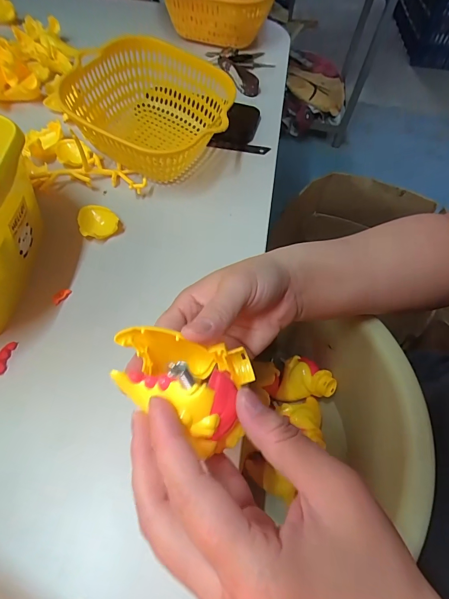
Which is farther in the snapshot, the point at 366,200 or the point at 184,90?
the point at 366,200

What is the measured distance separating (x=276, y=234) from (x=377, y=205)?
0.975ft

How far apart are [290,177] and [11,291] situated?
1682 mm

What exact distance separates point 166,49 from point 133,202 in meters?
0.191

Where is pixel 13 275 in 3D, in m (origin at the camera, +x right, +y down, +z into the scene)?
(-0.181, -0.021, 0.298)

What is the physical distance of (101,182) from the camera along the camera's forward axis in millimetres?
405

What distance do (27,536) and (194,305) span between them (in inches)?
7.56

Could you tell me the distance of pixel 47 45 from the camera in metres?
0.525

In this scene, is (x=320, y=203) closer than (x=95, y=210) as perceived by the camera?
No

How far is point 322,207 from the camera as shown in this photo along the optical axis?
1.020 m

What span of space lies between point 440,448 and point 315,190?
0.771m

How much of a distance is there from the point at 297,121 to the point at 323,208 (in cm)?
71.9

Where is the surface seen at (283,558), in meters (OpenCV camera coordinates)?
(0.021, 0.092, 0.124)

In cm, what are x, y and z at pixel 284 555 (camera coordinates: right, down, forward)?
(2.1, 9.2, 12.5)

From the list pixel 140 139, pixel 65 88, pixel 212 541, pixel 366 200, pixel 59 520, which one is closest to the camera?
pixel 212 541

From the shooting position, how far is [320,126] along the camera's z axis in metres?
1.594

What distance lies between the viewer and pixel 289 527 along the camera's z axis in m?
0.137

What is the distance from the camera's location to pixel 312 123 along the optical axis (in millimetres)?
1560

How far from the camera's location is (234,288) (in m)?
0.223

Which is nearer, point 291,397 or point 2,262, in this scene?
point 2,262

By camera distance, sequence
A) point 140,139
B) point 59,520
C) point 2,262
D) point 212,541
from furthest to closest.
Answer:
point 140,139 > point 2,262 > point 59,520 > point 212,541

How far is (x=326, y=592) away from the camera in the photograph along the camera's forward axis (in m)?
0.121

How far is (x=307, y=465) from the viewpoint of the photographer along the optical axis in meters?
0.151
